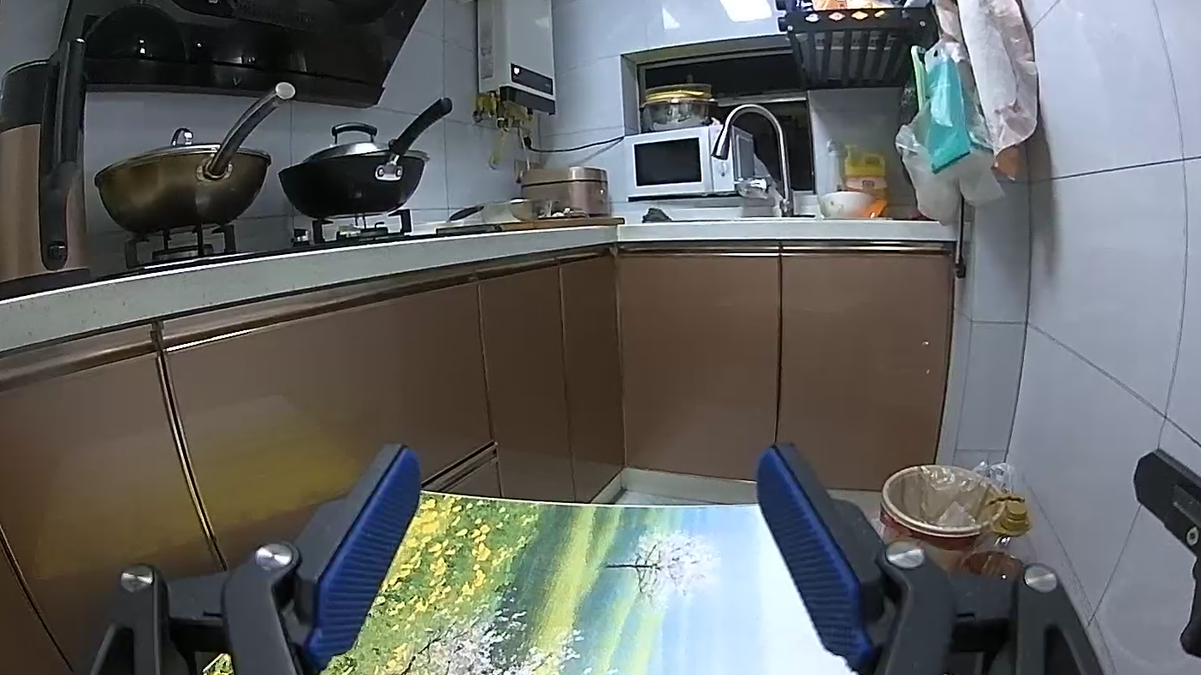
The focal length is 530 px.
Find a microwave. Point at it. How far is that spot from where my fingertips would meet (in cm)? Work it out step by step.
Where the fingertips would meet: pixel (589, 442), depth ≈ 13.1 cm
Microwave: pixel (665, 163), depth ≈ 190.3 cm
Ahead = object depth − fingertip depth = 190.3 − 13.1 = 177.2 cm
Right of the fingertips ≈ 28.4 cm
Down from the fingertips ≈ -56.6 cm
Total distance = √(ahead² + right² + down²) = √(177.2² + 28.4² + (-56.6)²) = 188.2 cm
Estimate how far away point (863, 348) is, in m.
1.199
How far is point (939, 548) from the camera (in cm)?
73.3
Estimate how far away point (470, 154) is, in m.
1.764
